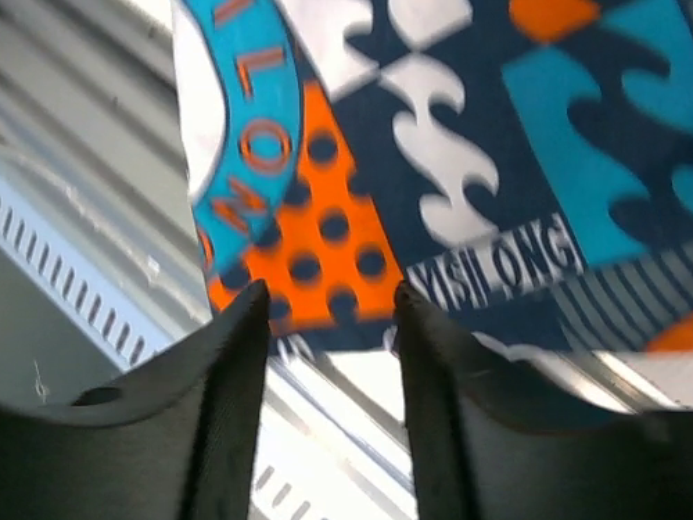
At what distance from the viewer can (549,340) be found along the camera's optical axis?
0.190 m

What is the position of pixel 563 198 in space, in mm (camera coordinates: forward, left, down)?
(183, -73, -20)

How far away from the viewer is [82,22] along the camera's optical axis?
264mm

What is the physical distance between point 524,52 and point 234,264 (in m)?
0.135

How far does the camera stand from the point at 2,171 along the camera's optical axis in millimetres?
301

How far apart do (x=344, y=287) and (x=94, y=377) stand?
0.152 m

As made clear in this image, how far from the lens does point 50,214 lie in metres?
0.286

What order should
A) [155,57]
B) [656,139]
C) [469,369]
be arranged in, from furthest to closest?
[155,57]
[656,139]
[469,369]

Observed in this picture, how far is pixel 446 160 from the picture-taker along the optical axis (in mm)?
197

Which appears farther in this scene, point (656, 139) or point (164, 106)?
point (164, 106)

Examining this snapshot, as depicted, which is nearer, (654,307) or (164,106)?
(654,307)

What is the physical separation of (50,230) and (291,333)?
155 mm

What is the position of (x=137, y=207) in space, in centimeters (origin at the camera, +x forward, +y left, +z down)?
(26.1, 9.9, -2.5)

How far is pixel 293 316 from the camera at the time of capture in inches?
8.84

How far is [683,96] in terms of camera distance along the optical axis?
16.5 centimetres

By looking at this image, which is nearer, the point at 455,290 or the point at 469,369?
the point at 469,369

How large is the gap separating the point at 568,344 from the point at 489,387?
0.393 ft

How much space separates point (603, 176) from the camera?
0.582ft

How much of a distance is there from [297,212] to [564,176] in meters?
0.099

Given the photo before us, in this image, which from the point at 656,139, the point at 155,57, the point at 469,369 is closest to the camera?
the point at 469,369

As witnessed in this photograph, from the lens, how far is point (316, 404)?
0.228 meters

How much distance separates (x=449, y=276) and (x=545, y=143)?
56 mm

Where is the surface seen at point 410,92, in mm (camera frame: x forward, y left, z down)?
(197, -23, -60)
